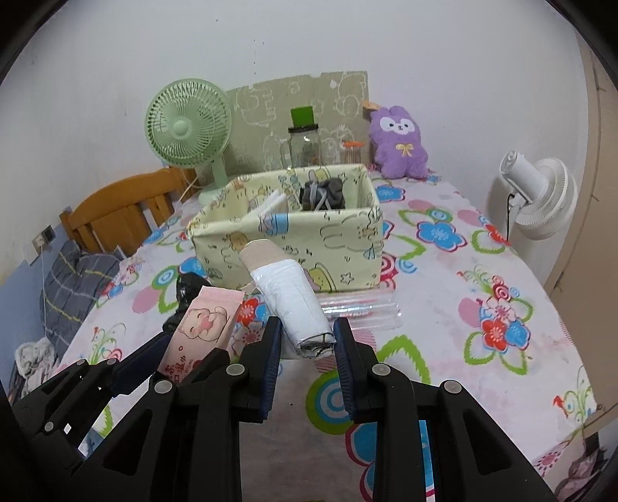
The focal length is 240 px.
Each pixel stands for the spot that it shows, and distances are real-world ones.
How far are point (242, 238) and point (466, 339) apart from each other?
23.6 cm

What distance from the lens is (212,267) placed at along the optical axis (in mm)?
243

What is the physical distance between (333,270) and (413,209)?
0.243 meters

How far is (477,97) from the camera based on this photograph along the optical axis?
444 mm

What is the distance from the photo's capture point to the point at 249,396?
0.224ft

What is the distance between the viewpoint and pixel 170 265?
0.354 m

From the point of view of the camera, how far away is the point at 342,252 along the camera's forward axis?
0.221m

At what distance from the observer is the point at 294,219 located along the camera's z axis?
202 mm

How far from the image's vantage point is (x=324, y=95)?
0.525 meters

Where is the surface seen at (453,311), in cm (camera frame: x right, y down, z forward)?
(15.1, 4.8, 21.0)

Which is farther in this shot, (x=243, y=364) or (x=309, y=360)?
(x=309, y=360)

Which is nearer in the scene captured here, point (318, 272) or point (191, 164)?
point (318, 272)

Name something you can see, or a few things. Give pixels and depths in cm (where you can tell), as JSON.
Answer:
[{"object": "clear plastic packet", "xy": [359, 309]}, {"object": "beige tube", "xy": [296, 305], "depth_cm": 11.7}, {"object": "white fan", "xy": [541, 201]}]

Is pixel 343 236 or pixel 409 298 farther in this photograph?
pixel 409 298

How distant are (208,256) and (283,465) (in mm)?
206

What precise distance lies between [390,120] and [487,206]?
0.502 meters

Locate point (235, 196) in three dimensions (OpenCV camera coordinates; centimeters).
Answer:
(-10.3, -9.8, 32.3)

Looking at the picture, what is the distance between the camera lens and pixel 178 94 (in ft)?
1.128
